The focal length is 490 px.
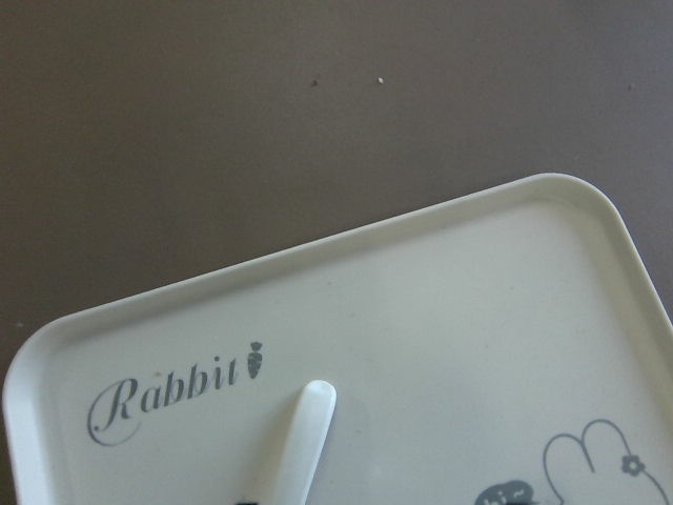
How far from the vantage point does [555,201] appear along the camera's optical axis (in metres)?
0.256

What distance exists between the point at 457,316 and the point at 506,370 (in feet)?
0.113

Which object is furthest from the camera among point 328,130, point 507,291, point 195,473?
point 328,130

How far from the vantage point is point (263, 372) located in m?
0.235

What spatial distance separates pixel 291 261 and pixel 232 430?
0.085 m

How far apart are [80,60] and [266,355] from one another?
198 mm

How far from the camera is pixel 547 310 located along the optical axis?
0.244 meters

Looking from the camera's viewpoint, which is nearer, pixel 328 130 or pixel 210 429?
pixel 210 429

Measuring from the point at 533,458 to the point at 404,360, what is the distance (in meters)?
0.074

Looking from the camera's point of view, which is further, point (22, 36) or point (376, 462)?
point (22, 36)

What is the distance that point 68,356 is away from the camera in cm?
23.3

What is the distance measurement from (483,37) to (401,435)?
225 mm

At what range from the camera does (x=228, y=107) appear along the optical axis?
0.885 feet

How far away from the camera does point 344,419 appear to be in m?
0.230

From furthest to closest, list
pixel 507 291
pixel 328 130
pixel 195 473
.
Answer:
pixel 328 130
pixel 507 291
pixel 195 473

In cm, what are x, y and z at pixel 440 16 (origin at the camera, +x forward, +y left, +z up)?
(28.6, -6.0, 13.8)

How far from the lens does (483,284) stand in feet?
0.810

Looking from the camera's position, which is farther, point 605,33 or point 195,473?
point 605,33

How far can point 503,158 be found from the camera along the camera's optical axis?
10.45 inches

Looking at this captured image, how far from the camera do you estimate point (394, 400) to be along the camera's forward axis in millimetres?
233

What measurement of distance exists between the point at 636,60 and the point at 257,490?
0.311 meters

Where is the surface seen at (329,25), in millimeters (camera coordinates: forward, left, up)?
(283, 5, 131)

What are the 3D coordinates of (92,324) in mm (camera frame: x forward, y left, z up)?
(232, 117, -35)
